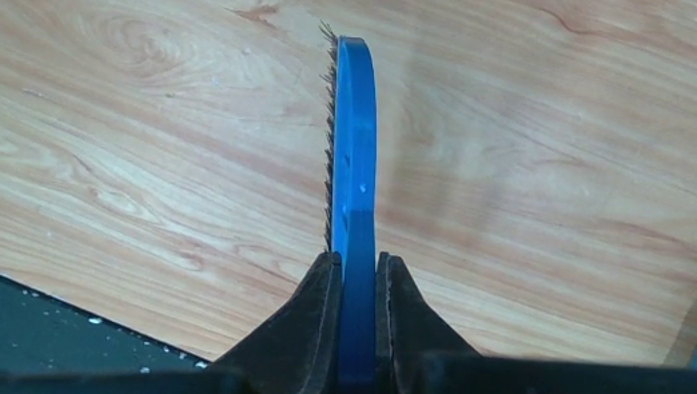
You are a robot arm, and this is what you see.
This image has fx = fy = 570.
Would you say the blue brush at (353,178) or the surface at (294,110) is farther from the camera?
the surface at (294,110)
Would you say the surface at (42,186) or the surface at (684,263) is farther from the camera?
the surface at (42,186)
Would you say the surface at (650,39) or the surface at (98,158) is farther from the camera?
the surface at (98,158)
What's the depth of the surface at (621,80) in this frame in cm?
around 28.5 cm
